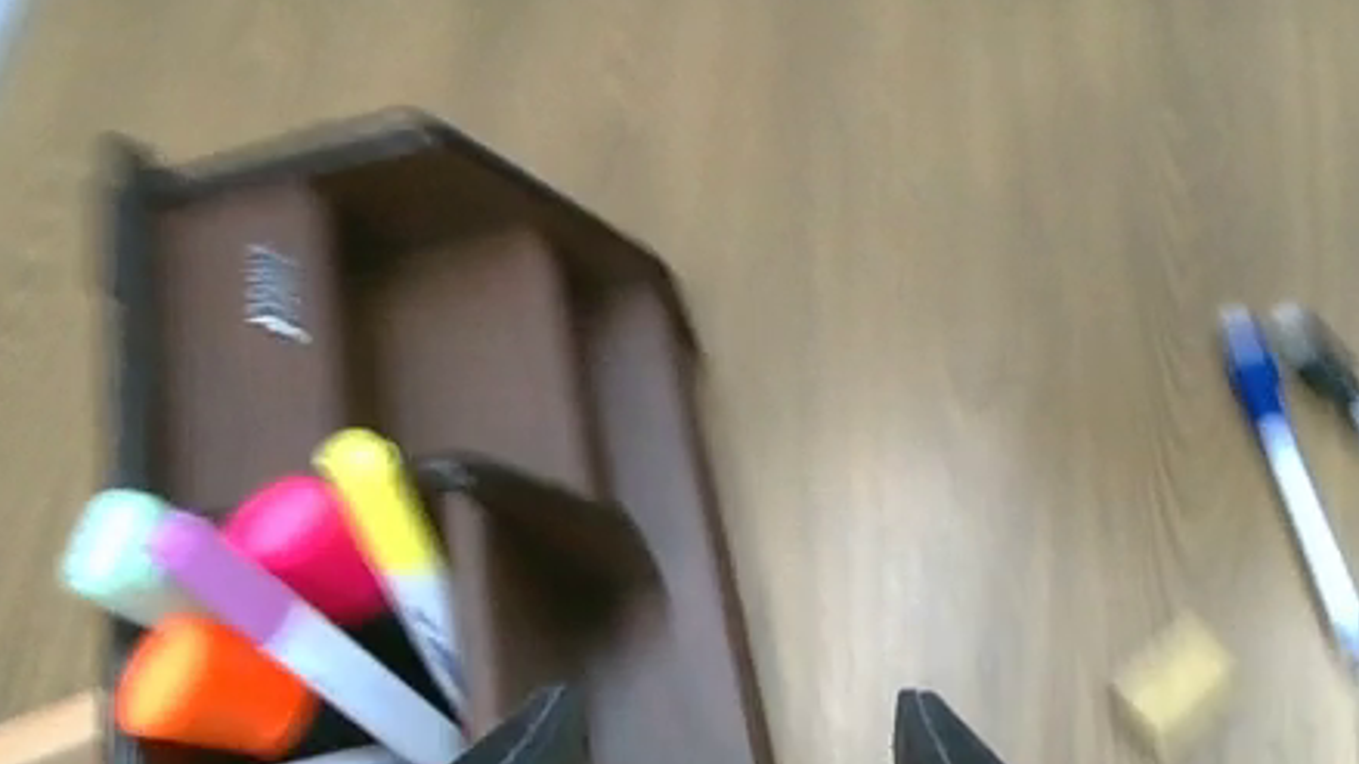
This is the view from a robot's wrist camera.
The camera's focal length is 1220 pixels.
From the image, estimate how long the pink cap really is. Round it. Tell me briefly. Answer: Best guess, 3 cm.
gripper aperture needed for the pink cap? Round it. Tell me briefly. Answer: Around 2 cm, I'd say.
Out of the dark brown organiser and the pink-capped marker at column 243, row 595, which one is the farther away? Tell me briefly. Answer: I think the dark brown organiser.
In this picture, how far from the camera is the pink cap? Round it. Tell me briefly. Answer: I'd say 24 cm.
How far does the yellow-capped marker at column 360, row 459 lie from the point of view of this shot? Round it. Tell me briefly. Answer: It's 24 cm away.
